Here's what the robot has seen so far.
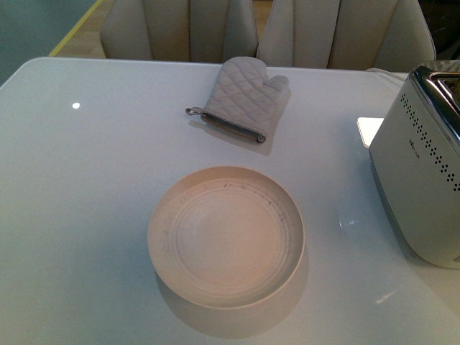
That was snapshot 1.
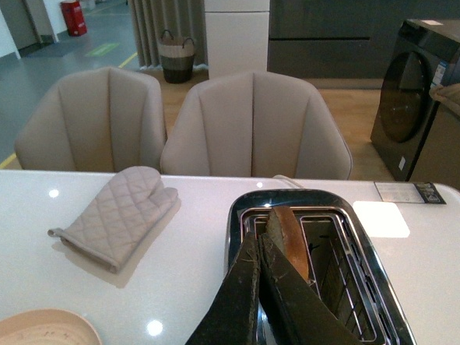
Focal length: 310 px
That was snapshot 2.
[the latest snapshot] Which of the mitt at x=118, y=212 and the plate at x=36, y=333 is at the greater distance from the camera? The mitt is the more distant one.
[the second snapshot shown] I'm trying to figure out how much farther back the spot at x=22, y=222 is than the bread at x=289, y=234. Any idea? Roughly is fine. Depth difference is 34 centimetres.
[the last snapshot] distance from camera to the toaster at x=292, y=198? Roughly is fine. Maybe 38 centimetres.
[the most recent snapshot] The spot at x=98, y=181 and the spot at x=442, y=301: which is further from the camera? The spot at x=98, y=181, by depth.
